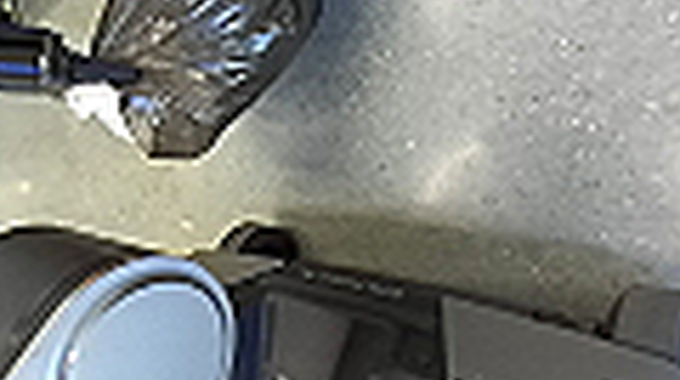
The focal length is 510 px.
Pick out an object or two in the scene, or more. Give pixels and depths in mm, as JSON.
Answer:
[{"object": "trash bag", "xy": [223, 25], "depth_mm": 582}, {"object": "floor", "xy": [535, 82], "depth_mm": 557}]

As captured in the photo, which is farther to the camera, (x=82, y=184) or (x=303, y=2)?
(x=82, y=184)

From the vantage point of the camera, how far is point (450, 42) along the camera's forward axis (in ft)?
2.011

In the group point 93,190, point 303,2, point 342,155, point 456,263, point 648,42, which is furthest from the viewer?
point 93,190

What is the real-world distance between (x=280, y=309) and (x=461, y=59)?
363 mm

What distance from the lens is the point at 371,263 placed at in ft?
2.517

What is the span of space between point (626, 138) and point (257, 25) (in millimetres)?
421

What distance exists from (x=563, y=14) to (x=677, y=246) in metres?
0.267

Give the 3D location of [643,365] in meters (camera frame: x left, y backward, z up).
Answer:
(-0.231, -0.383, -0.134)

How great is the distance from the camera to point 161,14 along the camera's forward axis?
0.579m

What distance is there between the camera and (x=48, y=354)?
0.968ft

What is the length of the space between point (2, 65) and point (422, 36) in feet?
1.529

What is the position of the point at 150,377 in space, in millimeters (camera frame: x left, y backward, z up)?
(116, -330, -115)

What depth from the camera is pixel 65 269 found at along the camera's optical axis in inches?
13.00

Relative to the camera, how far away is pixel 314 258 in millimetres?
843

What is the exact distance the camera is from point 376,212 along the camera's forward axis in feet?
2.429

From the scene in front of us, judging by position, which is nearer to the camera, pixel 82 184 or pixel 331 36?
pixel 331 36

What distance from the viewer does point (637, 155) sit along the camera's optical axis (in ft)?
1.662
